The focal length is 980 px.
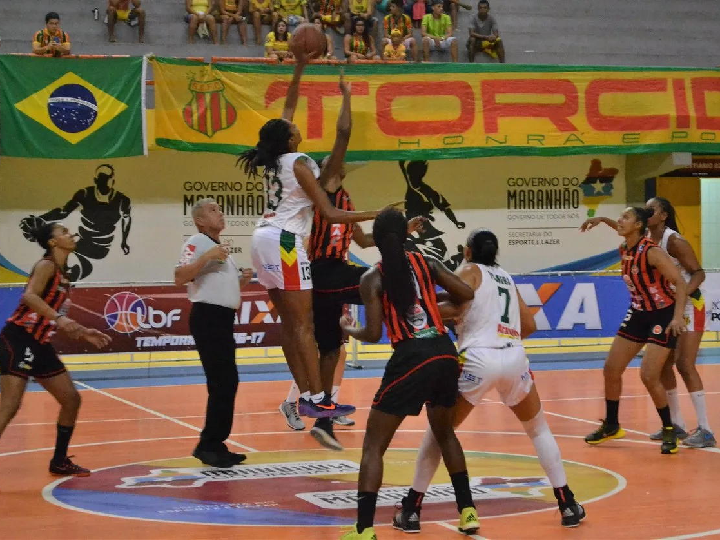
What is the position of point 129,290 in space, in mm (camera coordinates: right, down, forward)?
(-3353, 305, 14242)

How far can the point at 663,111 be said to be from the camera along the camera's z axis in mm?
18554

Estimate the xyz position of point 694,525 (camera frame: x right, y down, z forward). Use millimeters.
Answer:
(1993, 1522, 5799)

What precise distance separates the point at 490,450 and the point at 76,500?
3542 mm

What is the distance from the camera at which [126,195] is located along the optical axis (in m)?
18.8

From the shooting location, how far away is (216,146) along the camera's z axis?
16.8 m

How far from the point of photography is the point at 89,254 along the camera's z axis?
18.6 metres

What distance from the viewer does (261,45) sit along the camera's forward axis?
1951 cm

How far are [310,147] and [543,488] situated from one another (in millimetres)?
11077

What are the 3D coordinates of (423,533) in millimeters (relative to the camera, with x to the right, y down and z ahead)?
(374, 1543, 5716)

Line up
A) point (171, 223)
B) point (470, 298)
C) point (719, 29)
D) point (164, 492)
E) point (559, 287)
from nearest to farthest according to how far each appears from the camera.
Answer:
point (470, 298) → point (164, 492) → point (559, 287) → point (171, 223) → point (719, 29)

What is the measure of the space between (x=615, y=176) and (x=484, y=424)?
12.6 meters

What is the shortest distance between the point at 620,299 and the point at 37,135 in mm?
9872

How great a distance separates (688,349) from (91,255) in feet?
41.9

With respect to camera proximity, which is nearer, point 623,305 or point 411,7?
point 623,305

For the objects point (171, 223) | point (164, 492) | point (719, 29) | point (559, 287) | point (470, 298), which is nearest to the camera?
point (470, 298)

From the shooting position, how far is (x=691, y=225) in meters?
22.2

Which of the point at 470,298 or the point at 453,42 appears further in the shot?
the point at 453,42

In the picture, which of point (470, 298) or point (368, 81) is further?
point (368, 81)

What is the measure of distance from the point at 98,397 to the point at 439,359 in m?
8.03

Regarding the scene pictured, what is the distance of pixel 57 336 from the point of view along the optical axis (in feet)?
46.3

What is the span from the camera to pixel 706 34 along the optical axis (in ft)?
73.9

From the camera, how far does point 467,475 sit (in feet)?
18.6
